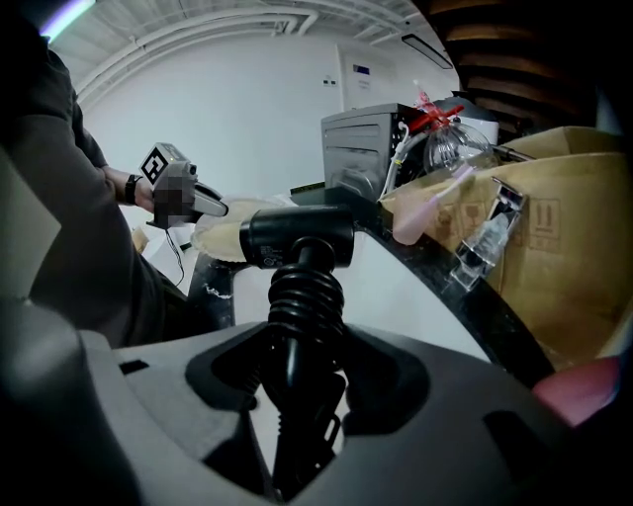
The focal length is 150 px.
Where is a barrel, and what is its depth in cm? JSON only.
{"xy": [298, 236], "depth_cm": 13.5}
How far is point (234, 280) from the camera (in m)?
0.255
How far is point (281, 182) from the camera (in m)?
1.947
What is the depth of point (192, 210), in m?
0.229
